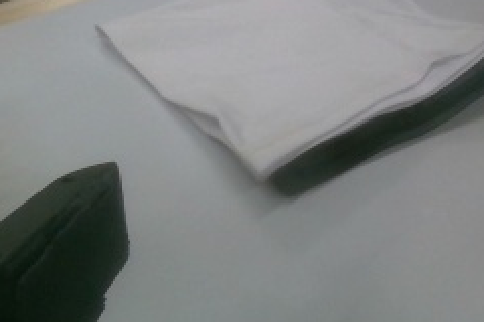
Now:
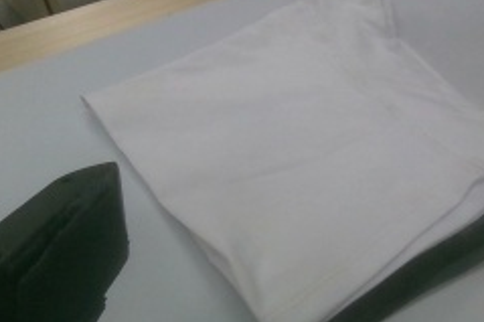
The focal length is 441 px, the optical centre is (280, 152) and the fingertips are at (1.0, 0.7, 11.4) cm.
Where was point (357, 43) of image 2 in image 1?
out of view
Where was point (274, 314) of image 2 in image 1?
[253, 149]
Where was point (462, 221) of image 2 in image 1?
[422, 93]
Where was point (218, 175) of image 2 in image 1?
[213, 75]
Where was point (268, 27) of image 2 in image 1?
out of view
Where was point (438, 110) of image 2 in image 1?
[407, 22]
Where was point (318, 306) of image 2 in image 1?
[291, 141]
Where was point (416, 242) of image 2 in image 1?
[379, 104]
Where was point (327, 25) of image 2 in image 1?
out of view
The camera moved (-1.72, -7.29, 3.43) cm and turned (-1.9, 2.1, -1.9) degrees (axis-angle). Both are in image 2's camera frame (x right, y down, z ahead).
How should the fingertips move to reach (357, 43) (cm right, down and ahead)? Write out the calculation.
In image 1: out of view, so can't triangulate
Estimated depth ≈ 32.6 cm
Right of the camera = (x - centre x) · depth / focal length = (357 - 280) · 32.6 / 441 = 5.7 cm
Down from the camera = (y - centre y) · depth / focal length = (43 - 152) · 32.6 / 441 = -8.1 cm
From the fingertips = (right, down, depth) - fingertips = (5.7, -8.1, 32.6) - (1.0, 0.7, 11.4) = (4.7, -8.8, 21.2) cm
Between the fingers? no
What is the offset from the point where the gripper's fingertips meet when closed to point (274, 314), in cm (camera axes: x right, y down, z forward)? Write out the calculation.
In image 1: (253, 149)
Lens distortion: small
With the camera's turn undone = (253, 149) rotated by (1.9, -2.1, 1.9) degrees = (237, 133)
Parallax in y = 133 - 314 = -181 px
Pixels from centre = 133 - 152 = -19 px
Depth = (focal length · move down - pixels from centre · move ahead) / parallax = (441 · (-7.29) - (-19) · 3.43) / (-181) = (-3214.89 - (-65.17)) / (-181) = -3149.72 / (-181) = 17.4 cm
Right of the camera = (x - centre x) · depth / focal length = (274 - 280) · 17.4 / 441 = -0.2 cm
Down from the camera = (y - centre y) · depth / focal length = (314 - 152) · 17.4 / 441 = 6.4 cm
From the fingertips = (right, down, depth) - fingertips = (-0.2, 6.4, 17.4) - (1.0, 0.7, 11.4) = (-1.2, 5.7, 6.0) cm
Between the fingers? no
